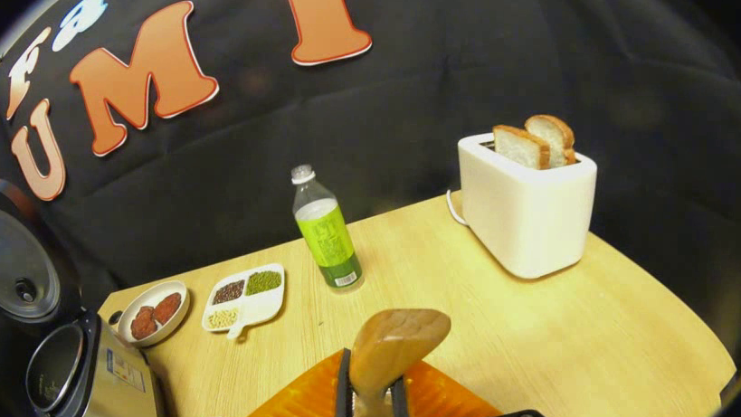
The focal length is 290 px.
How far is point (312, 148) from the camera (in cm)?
56.3
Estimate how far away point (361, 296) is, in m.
0.405
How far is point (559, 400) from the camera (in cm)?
17.2
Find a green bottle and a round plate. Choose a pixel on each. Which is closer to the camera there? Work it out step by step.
Green bottle: at (317, 206), depth ≈ 35.9 cm
Round plate: at (167, 288), depth ≈ 53.4 cm
Comparison: 35.9 < 53.4
Closer: green bottle
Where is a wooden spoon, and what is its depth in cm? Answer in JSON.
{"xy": [401, 335], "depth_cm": 9.4}
